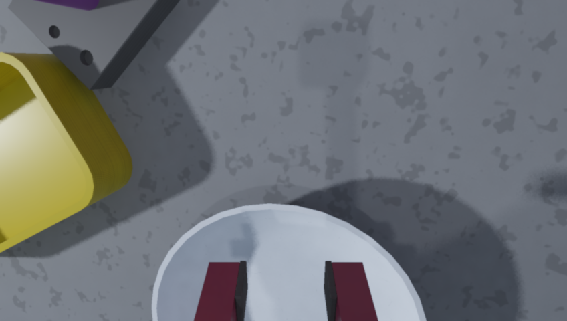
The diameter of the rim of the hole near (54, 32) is 7 mm.
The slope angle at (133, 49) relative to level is 90 degrees.
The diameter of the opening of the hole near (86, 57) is 8 mm.
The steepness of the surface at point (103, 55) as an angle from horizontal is 0 degrees.
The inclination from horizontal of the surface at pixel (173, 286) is 55 degrees.
